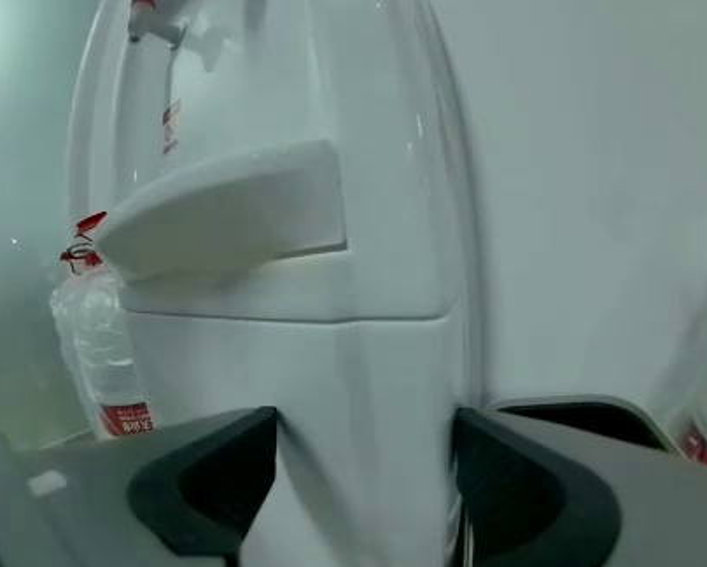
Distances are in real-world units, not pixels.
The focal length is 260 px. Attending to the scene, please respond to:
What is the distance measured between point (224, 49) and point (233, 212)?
5.90 inches

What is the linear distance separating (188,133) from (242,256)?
15.3 cm

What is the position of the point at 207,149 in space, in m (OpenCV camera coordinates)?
(-0.100, -0.091, 0.157)

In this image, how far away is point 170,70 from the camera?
0.588 feet

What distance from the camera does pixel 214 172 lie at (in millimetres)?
86

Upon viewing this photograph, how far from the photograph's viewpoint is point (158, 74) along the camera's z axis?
18.9cm

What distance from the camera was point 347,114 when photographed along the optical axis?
77 millimetres

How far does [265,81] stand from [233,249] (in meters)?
0.084

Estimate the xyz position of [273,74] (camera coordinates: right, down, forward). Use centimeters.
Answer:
(-3.8, -9.8, 10.2)

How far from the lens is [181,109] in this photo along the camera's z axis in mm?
173

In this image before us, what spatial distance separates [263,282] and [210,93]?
0.528 feet

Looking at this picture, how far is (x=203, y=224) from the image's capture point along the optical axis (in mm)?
97

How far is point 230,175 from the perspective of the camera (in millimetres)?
88

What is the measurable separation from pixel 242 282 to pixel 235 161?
46 millimetres

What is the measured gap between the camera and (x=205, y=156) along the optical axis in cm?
15.8

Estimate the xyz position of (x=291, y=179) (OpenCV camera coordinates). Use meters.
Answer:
(-0.021, -0.035, 0.085)

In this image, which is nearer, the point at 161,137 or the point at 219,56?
the point at 219,56

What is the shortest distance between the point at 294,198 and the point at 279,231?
0.013m

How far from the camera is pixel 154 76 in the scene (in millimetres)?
191
